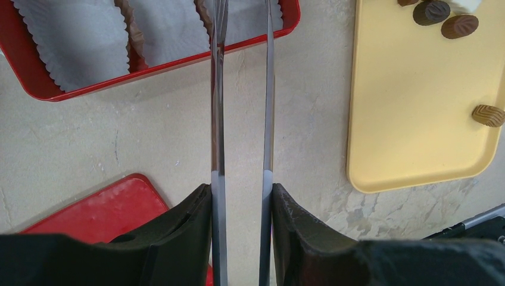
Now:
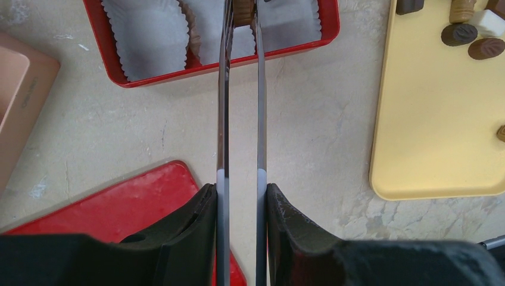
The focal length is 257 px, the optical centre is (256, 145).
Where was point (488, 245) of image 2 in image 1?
[466, 224]
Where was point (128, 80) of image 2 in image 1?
[62, 90]
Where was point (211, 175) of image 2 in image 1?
[176, 186]
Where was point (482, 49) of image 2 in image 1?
[455, 28]
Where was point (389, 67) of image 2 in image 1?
[361, 53]
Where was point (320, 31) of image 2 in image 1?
[281, 18]
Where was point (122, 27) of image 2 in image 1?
[45, 26]
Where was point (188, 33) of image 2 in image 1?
[126, 30]
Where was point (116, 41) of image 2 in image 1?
[37, 44]
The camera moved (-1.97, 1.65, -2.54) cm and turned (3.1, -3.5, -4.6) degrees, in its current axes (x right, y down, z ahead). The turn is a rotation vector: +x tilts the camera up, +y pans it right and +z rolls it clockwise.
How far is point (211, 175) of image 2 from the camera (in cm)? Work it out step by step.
Same point in image 1: (176, 186)
Lens distortion: small
With the camera's turn undone = (176, 186) rotated by (-3.1, 3.5, 4.6) degrees = (189, 194)
Disparity in x = 189 - 211 = -22 px
Pixels from centre = 189 - 256 = -67 px
Depth = (focal length × move right - pixels from centre × move ahead) / disparity = (257 × (-1.97) - (-67) × (-2.54)) / (-22) = (-506.29 - 170.18) / (-22) = -676.47 / (-22) = 30.7 cm
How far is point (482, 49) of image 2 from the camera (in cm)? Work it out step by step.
Same point in image 1: (455, 28)
Lens distortion: small
With the camera's turn undone = (455, 28) rotated by (-3.1, 3.5, 4.6) degrees = (485, 56)
Disparity in y = 56 - 49 = 7 px, too small to triangulate
Depth ≈ 29.4 cm
